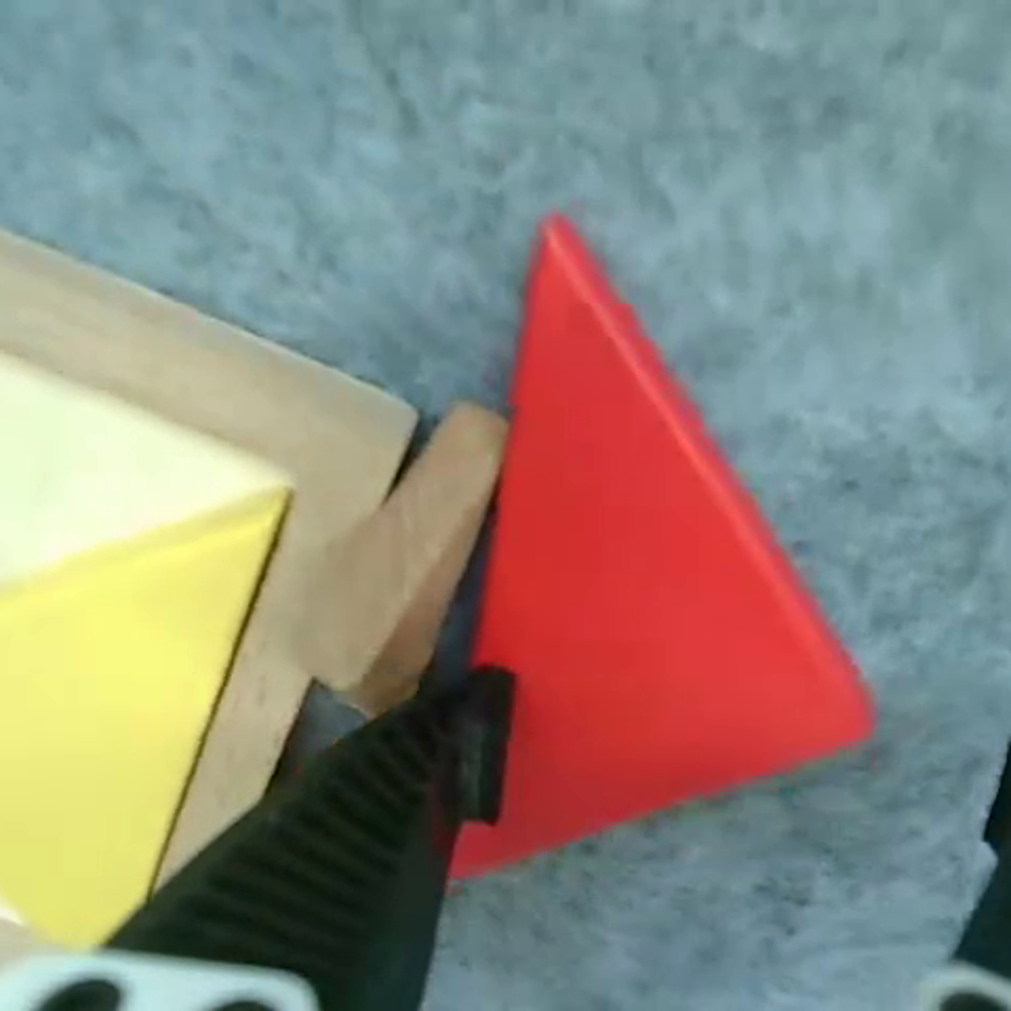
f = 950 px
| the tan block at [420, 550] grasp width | 1.3 centimetres |
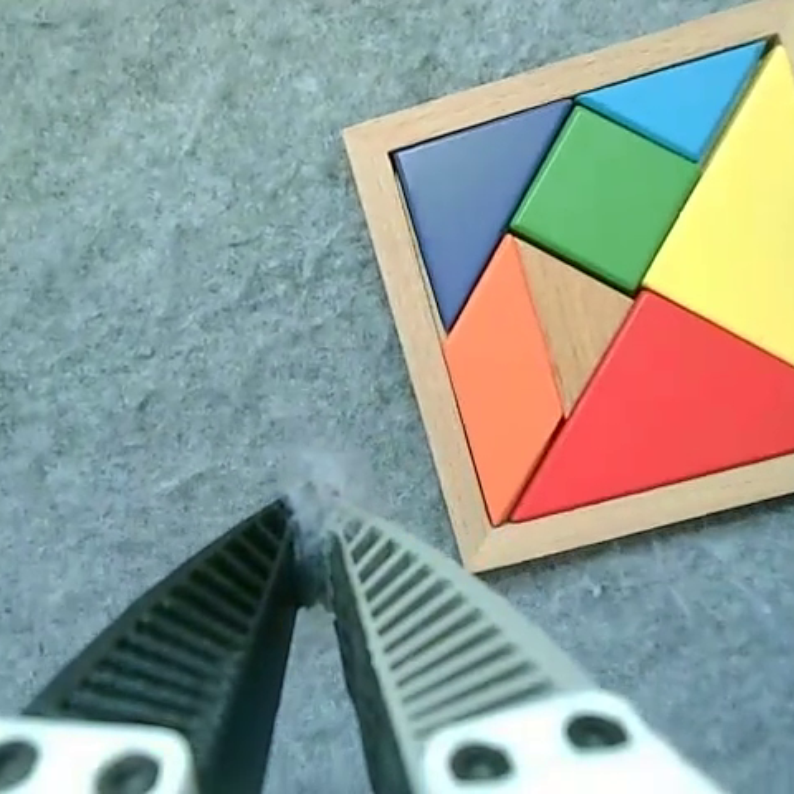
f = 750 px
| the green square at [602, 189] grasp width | 3.5 centimetres |
